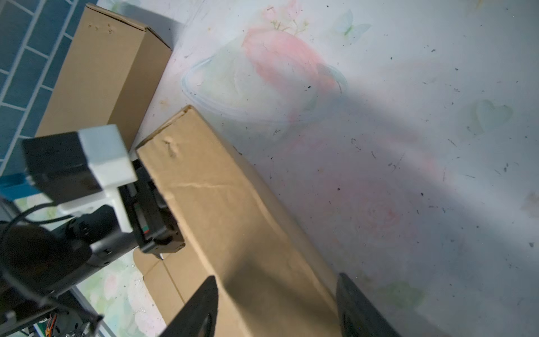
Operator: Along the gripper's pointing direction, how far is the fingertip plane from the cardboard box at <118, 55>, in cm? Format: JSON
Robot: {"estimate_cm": 29.9}
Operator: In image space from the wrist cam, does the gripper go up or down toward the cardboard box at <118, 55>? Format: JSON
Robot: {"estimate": "up"}
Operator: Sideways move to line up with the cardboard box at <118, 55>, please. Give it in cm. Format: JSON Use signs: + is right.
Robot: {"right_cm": -24.7}
